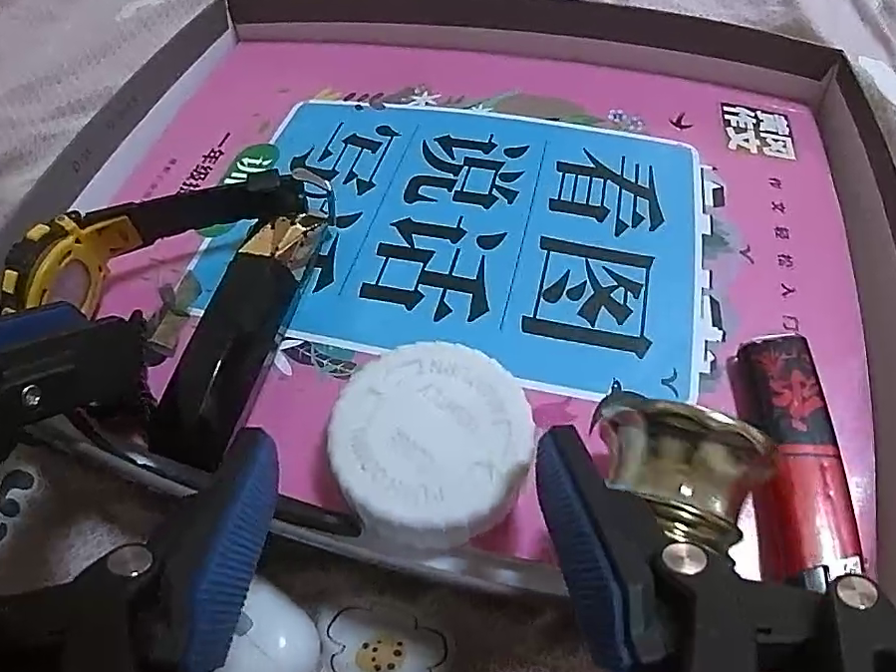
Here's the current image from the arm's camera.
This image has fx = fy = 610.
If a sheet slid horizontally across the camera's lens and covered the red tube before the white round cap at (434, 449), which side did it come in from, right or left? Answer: right
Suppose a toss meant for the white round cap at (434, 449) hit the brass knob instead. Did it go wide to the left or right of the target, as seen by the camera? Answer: right
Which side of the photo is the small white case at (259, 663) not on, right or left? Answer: right
